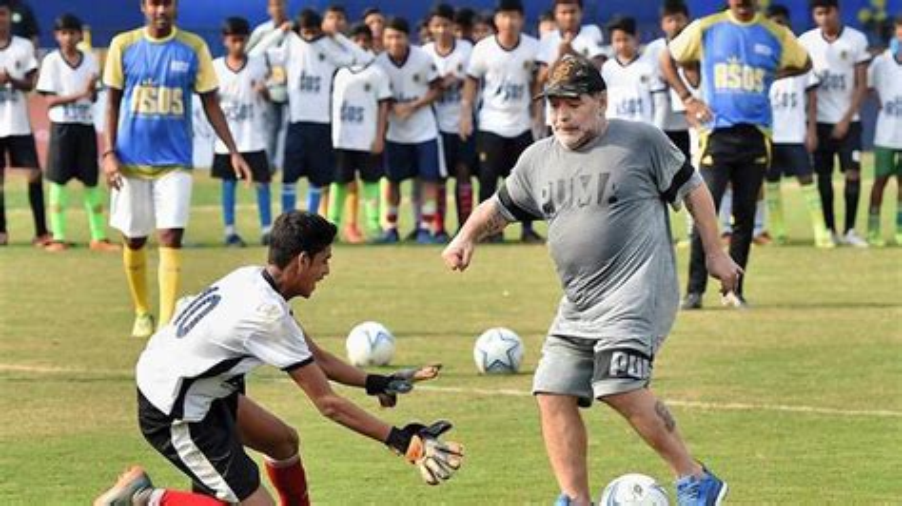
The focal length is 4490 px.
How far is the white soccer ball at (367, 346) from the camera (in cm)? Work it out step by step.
Edges: (345, 344), (395, 344)
Real size ≈ 32.3 cm
Apparent size = 395 - 345 = 50 px
Distance from the camera = focal length × real size / apparent size = 4490 × 32.3 / 50 = 2900.5 cm
